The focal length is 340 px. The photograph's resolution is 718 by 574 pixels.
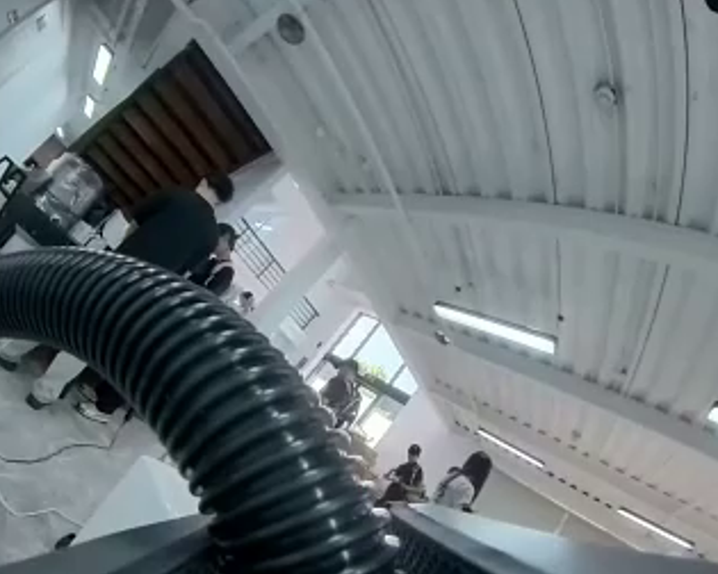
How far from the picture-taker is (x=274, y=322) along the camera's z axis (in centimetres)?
330.9

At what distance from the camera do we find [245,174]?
3.516m

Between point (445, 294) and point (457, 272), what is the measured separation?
0.482 meters

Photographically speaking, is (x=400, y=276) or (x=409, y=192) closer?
(x=409, y=192)

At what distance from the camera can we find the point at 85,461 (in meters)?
1.351

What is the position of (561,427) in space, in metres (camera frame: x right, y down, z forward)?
(2.713, 1.743, 4.031)

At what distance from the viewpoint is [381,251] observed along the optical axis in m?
3.945

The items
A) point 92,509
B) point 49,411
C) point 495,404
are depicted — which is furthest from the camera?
point 495,404

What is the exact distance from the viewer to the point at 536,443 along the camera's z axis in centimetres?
454.5

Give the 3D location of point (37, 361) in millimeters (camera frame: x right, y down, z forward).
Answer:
(-2252, 450, 1786)

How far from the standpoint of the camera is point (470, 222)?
2.465 m

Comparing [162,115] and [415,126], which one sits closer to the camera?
[415,126]

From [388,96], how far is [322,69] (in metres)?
0.571

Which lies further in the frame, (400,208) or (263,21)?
(400,208)

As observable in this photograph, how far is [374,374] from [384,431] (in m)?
0.941

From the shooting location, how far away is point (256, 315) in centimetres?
323.3

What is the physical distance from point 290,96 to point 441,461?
5381 mm

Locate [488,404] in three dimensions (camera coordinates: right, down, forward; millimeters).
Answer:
(2070, 1783, 5106)

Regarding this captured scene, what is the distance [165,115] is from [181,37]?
0.872 meters

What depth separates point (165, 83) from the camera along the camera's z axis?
9.478 ft

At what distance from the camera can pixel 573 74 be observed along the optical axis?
1.480 metres

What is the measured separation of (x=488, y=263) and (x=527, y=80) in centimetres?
156.4

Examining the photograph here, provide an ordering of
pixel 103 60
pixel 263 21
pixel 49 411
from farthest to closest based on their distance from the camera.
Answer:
pixel 103 60 → pixel 263 21 → pixel 49 411
